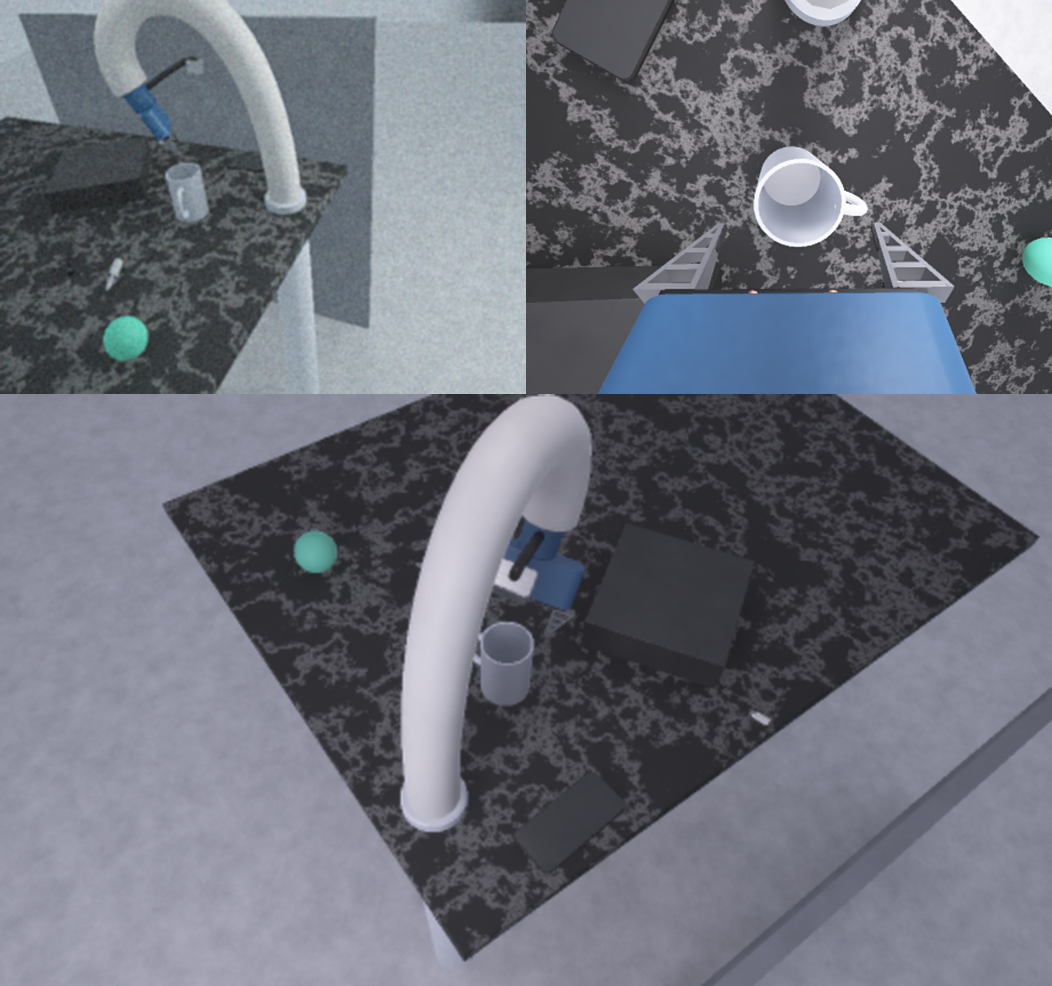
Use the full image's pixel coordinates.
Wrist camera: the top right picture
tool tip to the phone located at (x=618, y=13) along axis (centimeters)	18.1
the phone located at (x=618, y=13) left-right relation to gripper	left
